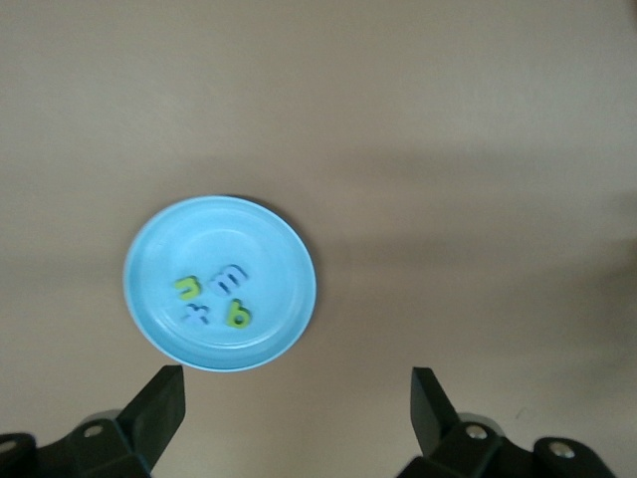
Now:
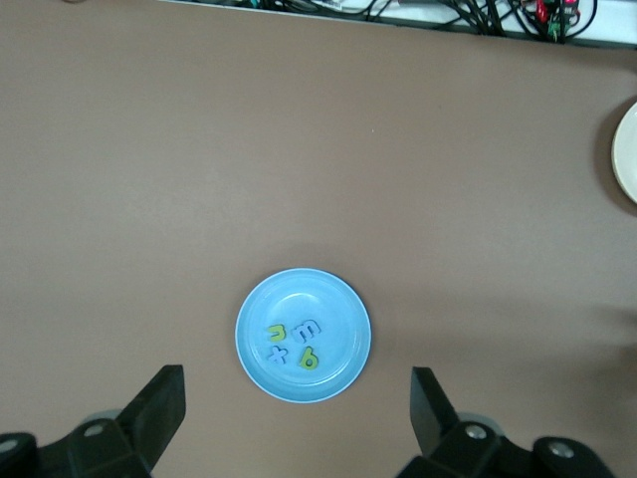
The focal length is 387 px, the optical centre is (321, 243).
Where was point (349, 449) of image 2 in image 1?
[306, 408]
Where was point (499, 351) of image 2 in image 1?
[485, 273]
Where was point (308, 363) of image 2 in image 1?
[237, 321]
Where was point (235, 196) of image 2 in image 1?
[82, 95]
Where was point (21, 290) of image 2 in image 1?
out of view
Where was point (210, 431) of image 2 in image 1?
hidden
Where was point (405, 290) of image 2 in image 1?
[358, 208]
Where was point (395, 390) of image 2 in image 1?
[356, 336]
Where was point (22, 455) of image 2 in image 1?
on the gripper
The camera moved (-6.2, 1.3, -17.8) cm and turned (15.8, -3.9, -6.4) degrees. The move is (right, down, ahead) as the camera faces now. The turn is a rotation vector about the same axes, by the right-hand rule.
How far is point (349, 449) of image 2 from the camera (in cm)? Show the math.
Match in image 1: (306, 408)
Lens distortion: small
With the camera's turn undone = (306, 408) rotated by (-15.8, 3.9, 6.4) degrees = (304, 553)
Shift in y = 553 - 449 = 104 px
Pixels from centre = 553 - 243 = 310 px
Depth = (focal length * move down - pixels from centre * move ahead) / shift = (387 * 1.3 - 310 * (-17.8)) / 104 = (503.1 - (-5518)) / 104 = 6021.1 / 104 = 57.9 cm
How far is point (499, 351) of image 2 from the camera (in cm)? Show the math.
Match in image 1: (485, 273)
Lens distortion: small
With the camera's turn undone = (485, 273) rotated by (-15.8, 3.9, 6.4) degrees = (519, 411)
Shift in y = 411 - 351 = 60 px
Pixels from centre = 411 - 243 = 168 px
Depth = (focal length * move down - pixels from centre * move ahead) / shift = (387 * 1.3 - 168 * (-17.8)) / 60 = (503.1 - (-2990.4)) / 60 = 3493.5 / 60 = 58.2 cm
